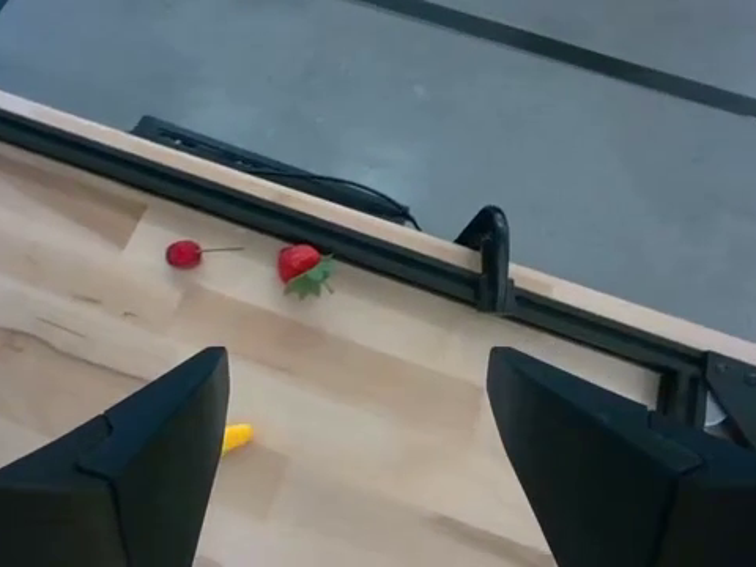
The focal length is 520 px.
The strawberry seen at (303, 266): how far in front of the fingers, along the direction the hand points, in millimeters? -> Around 238 millimeters forward.
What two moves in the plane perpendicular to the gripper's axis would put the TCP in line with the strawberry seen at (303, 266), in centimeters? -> Go 2.5 centimeters to the left and 5.8 centimeters down.
